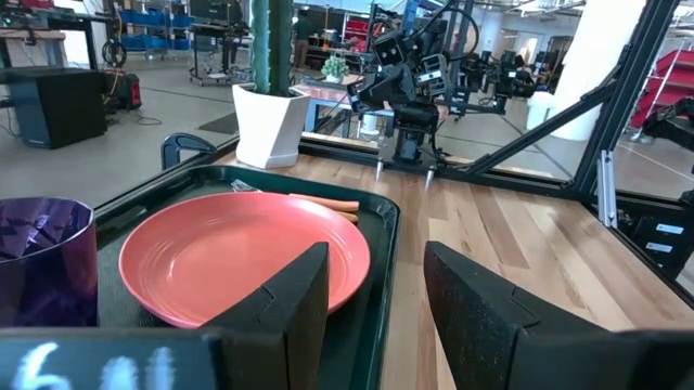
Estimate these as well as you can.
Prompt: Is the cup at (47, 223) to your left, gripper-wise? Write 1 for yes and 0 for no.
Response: 1

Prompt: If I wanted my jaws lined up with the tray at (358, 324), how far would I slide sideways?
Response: Left by 2 mm.

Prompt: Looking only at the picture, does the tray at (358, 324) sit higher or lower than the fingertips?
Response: Lower.

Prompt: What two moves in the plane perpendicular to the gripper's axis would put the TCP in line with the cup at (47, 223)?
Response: Left by 232 mm, down by 49 mm.

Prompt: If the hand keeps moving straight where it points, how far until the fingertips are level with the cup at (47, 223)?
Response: 136 mm.

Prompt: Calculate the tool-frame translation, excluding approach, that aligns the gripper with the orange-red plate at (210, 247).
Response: Left by 173 mm, down by 139 mm.

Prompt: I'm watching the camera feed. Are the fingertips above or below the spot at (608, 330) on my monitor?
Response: Above.

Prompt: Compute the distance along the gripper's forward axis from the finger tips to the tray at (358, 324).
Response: 177 mm.

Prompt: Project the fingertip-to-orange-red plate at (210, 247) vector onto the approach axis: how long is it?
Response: 268 mm.

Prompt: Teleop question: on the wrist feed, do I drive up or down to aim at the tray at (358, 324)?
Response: Down.

